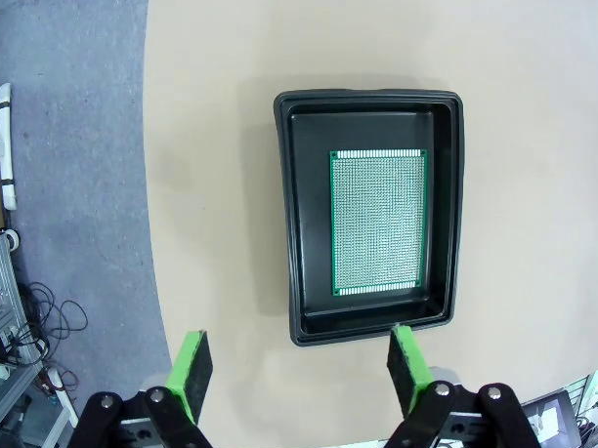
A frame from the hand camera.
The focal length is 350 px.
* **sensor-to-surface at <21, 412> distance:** 120.2 centimeters
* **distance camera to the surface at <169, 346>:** 29.4 centimeters
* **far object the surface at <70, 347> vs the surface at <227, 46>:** the surface at <70, 347>
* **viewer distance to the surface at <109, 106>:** 101.0 centimeters
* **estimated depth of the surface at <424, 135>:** 26.6 centimeters
